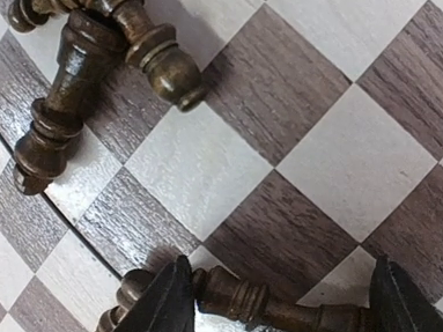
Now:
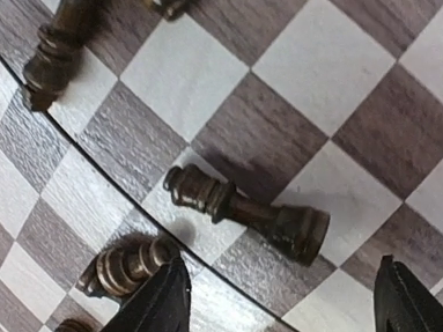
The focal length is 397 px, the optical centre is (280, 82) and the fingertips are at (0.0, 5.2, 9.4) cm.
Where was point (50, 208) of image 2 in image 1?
[45, 288]
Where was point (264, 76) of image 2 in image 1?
[290, 176]
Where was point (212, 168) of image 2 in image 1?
[231, 270]
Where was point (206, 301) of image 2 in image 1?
out of view
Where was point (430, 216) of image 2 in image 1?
out of view
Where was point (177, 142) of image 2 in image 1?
[189, 240]
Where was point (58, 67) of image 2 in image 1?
[54, 150]
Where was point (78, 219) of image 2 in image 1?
[76, 304]
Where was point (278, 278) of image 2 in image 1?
out of view
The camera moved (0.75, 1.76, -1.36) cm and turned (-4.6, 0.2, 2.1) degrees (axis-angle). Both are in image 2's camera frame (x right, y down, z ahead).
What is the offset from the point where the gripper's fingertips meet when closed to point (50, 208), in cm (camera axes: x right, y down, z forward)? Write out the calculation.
Same point in image 1: (45, 288)
Lens distortion: too large to triangulate
Depth by eye ≈ 12.5 cm
Right of the camera ≈ -8.5 cm
Down from the camera ≈ 4.7 cm
From the fingertips = (right, down, depth) - fingertips = (-8.5, 4.7, 12.5) - (0.0, 5.2, 9.4) = (-8.5, -0.5, 3.1) cm
If I closed now, would that point be between the fingertips? no
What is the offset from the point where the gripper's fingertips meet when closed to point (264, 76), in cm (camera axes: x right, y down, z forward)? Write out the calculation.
Same point in image 1: (290, 176)
Lens distortion: small
Without the rotation = (290, 176) rotated by (4.6, -0.2, -2.1) degrees = (291, 143)
Shift in y = 143 - 76 = 67 px
Pixels from centre = 143 - 82 = 61 px
Depth = (focal length · move down - pixels from centre · move ahead) / shift = (397 · 1.76 - 61 · (-1.36)) / 67 = (698.72 - (-82.96)) / 67 = 781.68 / 67 = 11.7 cm
Right of the camera = (x - centre x) · depth / focal length = (264 - 280) · 11.7 / 397 = -0.5 cm
Down from the camera = (y - centre y) · depth / focal length = (76 - 82) · 11.7 / 397 = -0.2 cm
From the fingertips = (right, down, depth) - fingertips = (-0.5, -0.2, 11.7) - (0.0, 5.2, 9.4) = (-0.5, -5.4, 2.3) cm
If I closed now, would that point be between the fingertips? no
